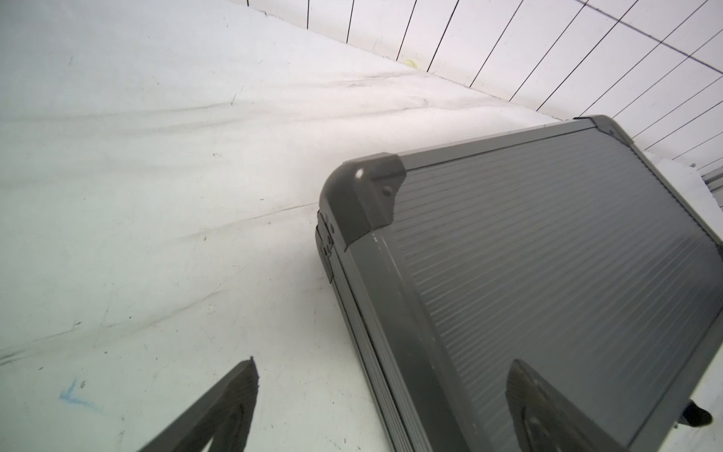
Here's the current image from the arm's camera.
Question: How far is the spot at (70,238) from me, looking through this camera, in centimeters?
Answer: About 18.1 cm

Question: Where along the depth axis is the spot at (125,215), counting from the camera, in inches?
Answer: About 7.7 in

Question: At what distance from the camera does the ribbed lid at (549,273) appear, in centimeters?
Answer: About 15.8 cm

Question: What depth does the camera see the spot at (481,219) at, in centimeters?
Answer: About 16.0 cm

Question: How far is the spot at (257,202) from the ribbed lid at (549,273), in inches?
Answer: About 8.9 in

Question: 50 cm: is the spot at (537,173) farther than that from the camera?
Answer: No

